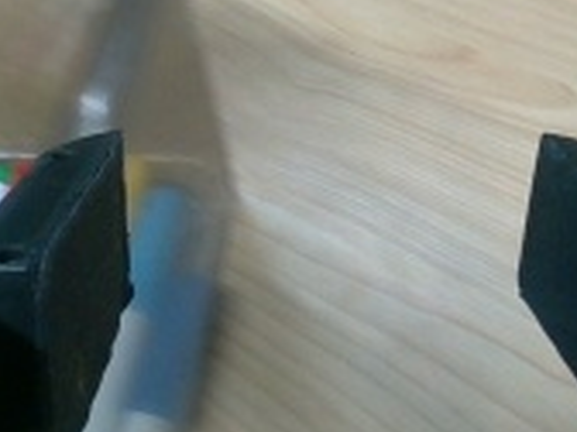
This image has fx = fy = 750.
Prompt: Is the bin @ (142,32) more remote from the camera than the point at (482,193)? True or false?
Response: false

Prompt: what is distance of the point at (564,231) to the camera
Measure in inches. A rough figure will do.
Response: That's 4 in.

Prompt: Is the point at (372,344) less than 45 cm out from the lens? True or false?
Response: true

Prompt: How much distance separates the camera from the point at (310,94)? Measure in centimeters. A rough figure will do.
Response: Somewhere near 29 cm.

